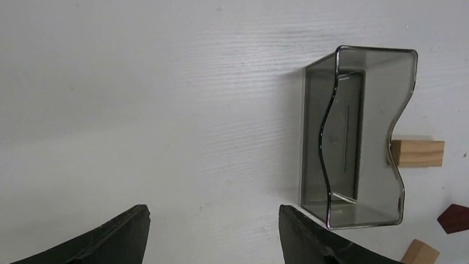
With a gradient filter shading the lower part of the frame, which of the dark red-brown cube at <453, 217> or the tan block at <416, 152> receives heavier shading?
The dark red-brown cube

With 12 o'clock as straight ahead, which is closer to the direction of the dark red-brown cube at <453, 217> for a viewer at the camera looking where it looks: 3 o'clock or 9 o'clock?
3 o'clock

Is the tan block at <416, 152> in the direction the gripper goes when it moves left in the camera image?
No

